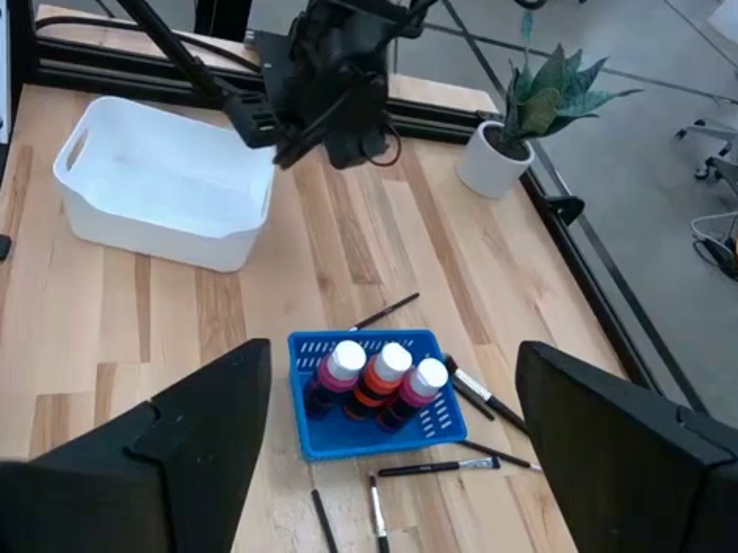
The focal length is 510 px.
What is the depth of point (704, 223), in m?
2.901
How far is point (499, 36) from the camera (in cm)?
362.3
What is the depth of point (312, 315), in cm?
55.2
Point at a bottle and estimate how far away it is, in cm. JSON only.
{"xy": [336, 375], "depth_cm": 41.8}
